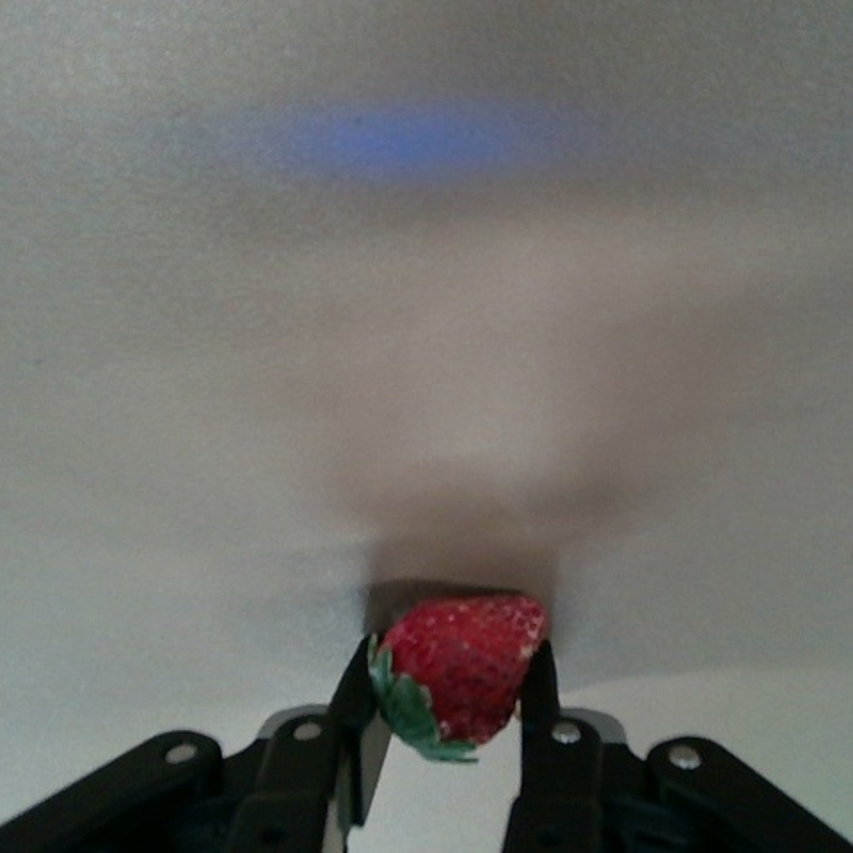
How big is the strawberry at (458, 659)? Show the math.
Actual span ≈ 3.1 cm
Endpoints: (458, 599), (458, 759)
Span in pixels = 759 - 599 = 160 px
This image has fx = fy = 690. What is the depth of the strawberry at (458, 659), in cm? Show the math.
Distance = focal length · actual span / span in pixels = 690 · 3.1 / 160 = 13.4 cm
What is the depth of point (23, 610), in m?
0.15
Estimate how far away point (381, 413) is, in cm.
12.1
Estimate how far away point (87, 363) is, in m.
0.12
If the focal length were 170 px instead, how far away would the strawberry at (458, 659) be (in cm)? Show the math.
Distance = focal length · actual span / span in pixels = 170 · 3.1 / 160 = 3.3 cm
